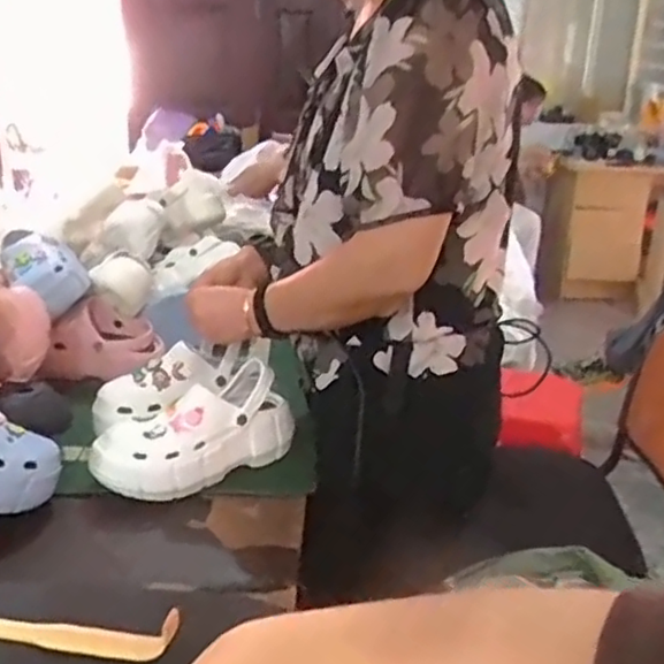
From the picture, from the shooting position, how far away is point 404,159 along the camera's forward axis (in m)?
0.777

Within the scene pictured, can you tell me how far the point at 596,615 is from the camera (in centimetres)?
20.8

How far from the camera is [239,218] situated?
8.175 feet

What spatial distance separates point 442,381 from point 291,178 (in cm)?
32.2

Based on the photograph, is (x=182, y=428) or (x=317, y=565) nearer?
(x=182, y=428)

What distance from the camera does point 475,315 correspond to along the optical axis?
942mm

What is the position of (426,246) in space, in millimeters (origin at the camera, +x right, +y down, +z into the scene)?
(101, -92, 818)

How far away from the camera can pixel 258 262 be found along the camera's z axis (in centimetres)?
111.0

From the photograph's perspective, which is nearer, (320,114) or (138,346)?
(320,114)

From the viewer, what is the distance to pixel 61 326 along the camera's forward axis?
120.9 cm

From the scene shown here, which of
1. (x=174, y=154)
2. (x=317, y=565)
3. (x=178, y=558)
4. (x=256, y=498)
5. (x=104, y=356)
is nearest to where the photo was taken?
(x=178, y=558)

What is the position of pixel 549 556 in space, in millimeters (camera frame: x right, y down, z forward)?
(295, 304, 1025)

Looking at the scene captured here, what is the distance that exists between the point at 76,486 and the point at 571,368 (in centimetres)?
189.3

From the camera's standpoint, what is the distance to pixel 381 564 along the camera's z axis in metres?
1.076

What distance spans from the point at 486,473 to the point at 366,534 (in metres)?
0.204

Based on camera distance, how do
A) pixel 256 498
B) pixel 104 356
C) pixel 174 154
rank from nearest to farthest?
pixel 256 498 → pixel 104 356 → pixel 174 154

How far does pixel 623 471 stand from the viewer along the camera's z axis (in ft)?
6.912

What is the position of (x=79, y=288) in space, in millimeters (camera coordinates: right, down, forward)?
(-396, -69, 1201)

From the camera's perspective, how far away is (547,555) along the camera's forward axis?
102.4cm

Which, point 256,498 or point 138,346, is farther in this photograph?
point 138,346

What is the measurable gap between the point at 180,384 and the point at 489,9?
0.629 m

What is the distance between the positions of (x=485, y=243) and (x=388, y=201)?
18.5cm

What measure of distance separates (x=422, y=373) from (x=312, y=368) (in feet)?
0.532
